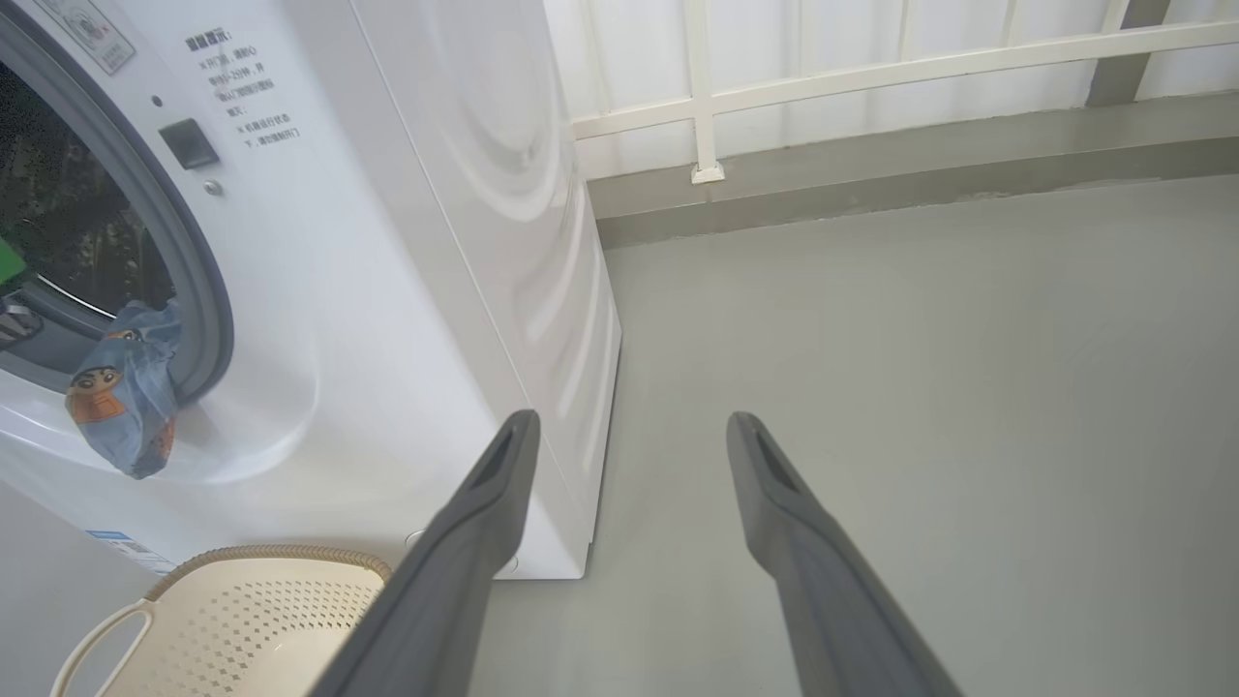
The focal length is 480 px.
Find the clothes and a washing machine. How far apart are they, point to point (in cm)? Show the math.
Clothes: pixel (126, 388), depth ≈ 36.1 cm
Washing machine: pixel (407, 242), depth ≈ 25.4 cm
Difference across the image ≈ 28.5 cm
Depth difference = 36.1 - 25.4 = 10.7 cm
Distance = √(difference across the image² + depth difference²) = √(28.5² + 10.7²) = 30.4 cm
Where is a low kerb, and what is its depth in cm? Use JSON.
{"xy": [871, 173], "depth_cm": 96.2}
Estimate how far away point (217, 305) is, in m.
0.308
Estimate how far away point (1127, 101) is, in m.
1.013
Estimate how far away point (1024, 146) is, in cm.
92.7
